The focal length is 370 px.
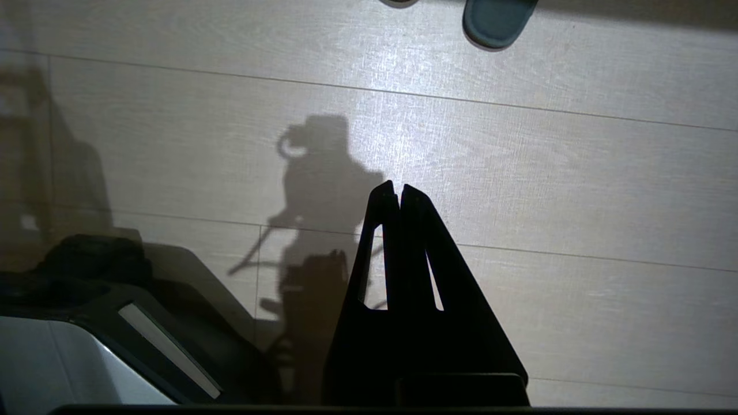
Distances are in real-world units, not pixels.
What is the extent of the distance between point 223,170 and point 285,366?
297 millimetres

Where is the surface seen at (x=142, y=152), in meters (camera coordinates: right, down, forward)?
(-0.305, -0.076, 0.493)

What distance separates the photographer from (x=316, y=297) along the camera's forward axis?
53.0 centimetres

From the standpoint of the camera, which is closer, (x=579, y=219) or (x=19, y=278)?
(x=19, y=278)

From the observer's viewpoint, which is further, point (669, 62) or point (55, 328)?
point (669, 62)

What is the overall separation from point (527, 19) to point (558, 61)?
7.1 centimetres

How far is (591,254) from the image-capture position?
52.8cm

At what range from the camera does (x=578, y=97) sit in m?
0.493

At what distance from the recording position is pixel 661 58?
486 mm

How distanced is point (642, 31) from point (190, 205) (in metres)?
0.644

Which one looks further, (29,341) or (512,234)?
(512,234)

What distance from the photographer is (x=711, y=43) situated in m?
0.484

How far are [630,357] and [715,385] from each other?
14.4 centimetres

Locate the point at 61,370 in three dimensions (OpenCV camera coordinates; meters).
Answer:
(-0.233, 0.122, 0.278)

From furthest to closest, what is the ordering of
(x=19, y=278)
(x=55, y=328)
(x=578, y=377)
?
1. (x=578, y=377)
2. (x=19, y=278)
3. (x=55, y=328)

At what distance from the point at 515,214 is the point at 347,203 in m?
0.234

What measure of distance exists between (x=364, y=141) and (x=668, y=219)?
447 millimetres

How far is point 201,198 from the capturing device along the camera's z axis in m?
0.505

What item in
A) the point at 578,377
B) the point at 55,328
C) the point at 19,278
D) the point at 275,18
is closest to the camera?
the point at 55,328

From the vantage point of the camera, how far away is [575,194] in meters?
0.514

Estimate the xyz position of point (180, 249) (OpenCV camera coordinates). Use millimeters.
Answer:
(-264, 57, 515)

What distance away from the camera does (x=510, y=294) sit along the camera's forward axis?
0.535m

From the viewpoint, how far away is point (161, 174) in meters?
0.499
